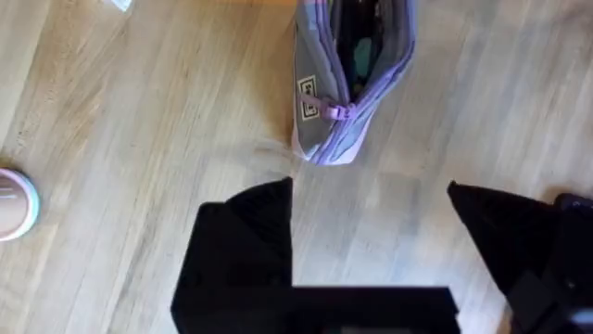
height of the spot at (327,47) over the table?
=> 8.7 cm
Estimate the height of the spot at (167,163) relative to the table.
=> 0.0 cm
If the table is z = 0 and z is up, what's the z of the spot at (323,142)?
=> 5.5 cm
